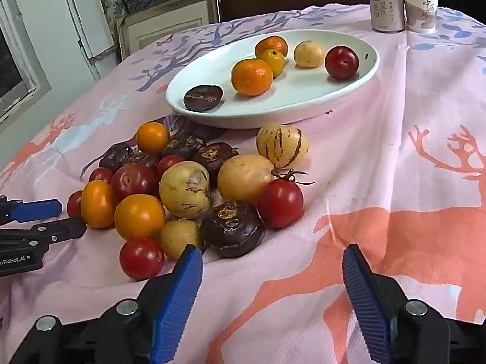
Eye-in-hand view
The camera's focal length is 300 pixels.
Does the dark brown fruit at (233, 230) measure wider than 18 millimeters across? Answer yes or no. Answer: yes
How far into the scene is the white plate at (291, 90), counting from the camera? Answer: 32.8 centimeters
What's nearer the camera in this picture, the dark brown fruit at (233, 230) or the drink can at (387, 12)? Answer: the dark brown fruit
